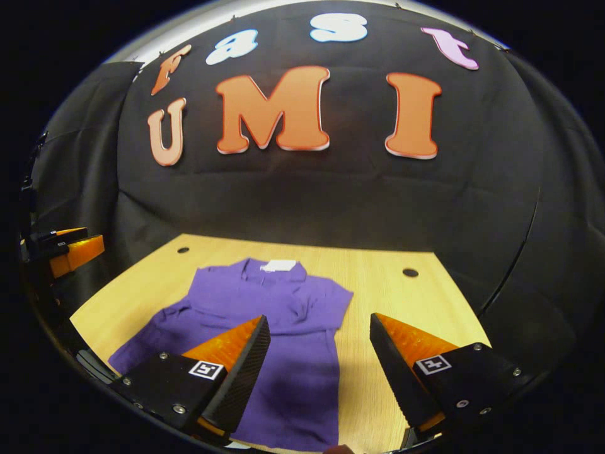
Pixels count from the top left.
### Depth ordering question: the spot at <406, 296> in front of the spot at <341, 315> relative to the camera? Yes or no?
No.

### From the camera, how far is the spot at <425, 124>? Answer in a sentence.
The camera is 0.402 m from the spot at <425, 124>.

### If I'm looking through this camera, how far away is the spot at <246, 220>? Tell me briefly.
Around 0.718 m.

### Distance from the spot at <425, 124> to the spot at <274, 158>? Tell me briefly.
0.445 m

